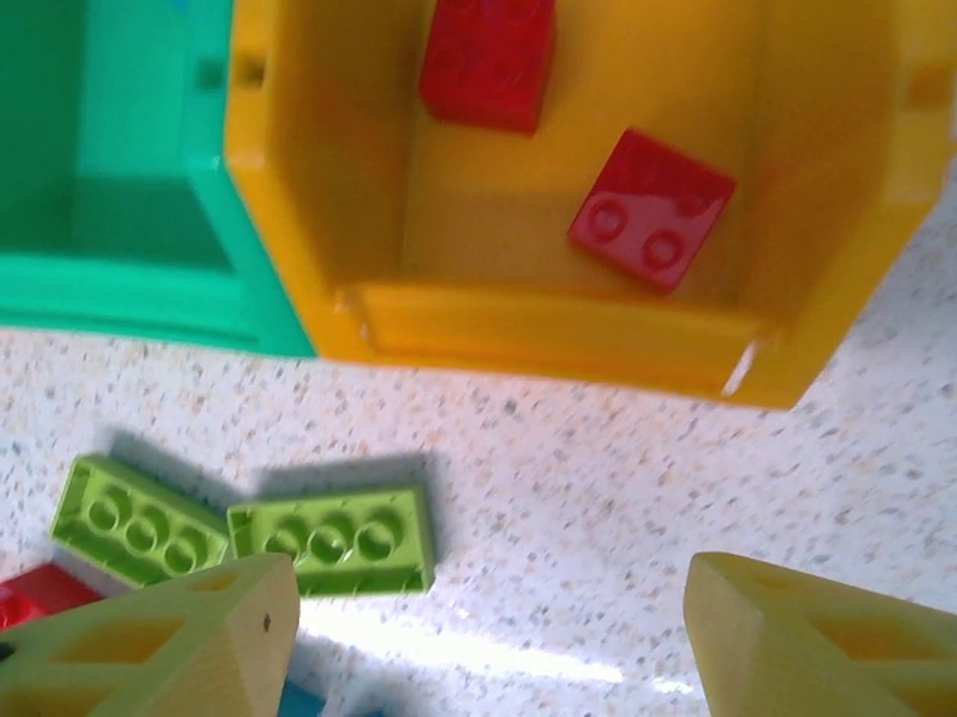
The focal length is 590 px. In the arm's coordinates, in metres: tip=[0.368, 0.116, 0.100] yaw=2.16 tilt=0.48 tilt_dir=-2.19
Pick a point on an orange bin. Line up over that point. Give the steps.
Orange bin: at (568, 333)
Spot straight below the gripper: (540, 473)
Offset right in the image ≈ 0.011 m
Offset up in the image ≈ 0.041 m
Image right, in the arm's axes = (cos(yaw), sin(yaw)) = (cos(2.16), sin(2.16)) = (-0.556, 0.831)
Image up, in the arm's axes = (-sin(yaw), cos(yaw)) = (-0.831, -0.556)
Move = offset right · image right + offset up · image up = 0.011 · (-0.556, 0.831) + 0.041 · (-0.831, -0.556) = (-0.040, -0.014) m
Target = tip + move = (0.368, 0.116) + (-0.040, -0.014) = (0.328, 0.102) m
Length of the move = √((-0.040)² + (-0.014)²) = 0.042 m
Lined up before the move (within 0.02 m)? 0.042 ≥ 0.02, so no
